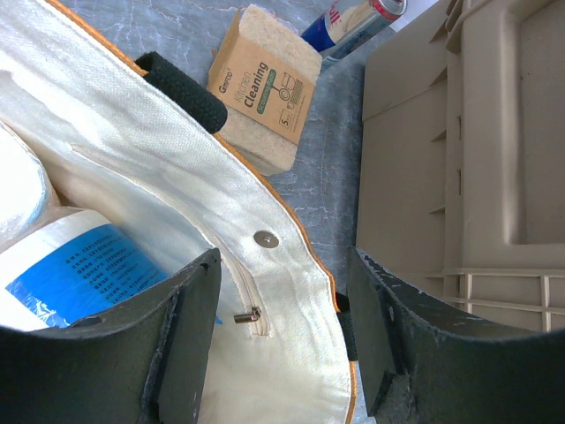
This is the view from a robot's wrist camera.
In this picture, how far from the camera is the drink can? Tell me briefly.
The drink can sits 358 millimetres from the camera.

hey which is nearer the gripper tips, the cloth bag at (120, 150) or the blue label at (99, 269)? Use a full sentence.
Given the cloth bag and the blue label at (99, 269), the closer one to the gripper is the cloth bag.

To get my fingers lined up with the drink can, which way and how far do I move sideways? Use a full sentence.
The arm's lateral step to align the jaws with the drink can is 68 millimetres right.

